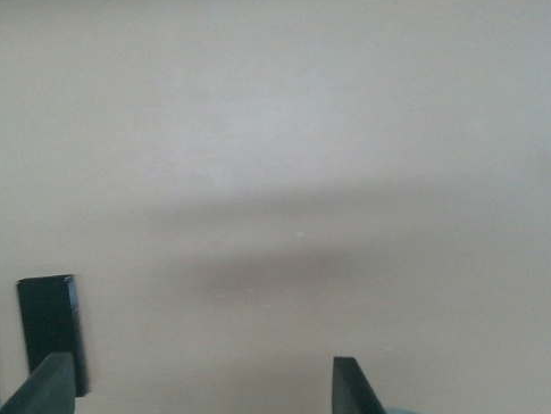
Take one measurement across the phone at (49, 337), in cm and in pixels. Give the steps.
Physical size ≈ 7.5 cm
Opposite edges: (25, 341), (81, 333)
Size in the image = √((81 − 25)² + (341 − 333)²) = 57 px
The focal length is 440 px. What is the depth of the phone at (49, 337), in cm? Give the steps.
Distance from the camera = focal length × physical size ÷ size in the image = 440 × 7.5 ÷ 57 = 57.9 cm
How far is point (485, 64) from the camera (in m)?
0.51
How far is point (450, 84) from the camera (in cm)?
51.4
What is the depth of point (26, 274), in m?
0.56
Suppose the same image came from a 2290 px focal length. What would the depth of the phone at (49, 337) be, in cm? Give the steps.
Distance from the camera = focal length × physical size ÷ size in the image = 2290 × 7.5 ÷ 57 = 301.3 cm
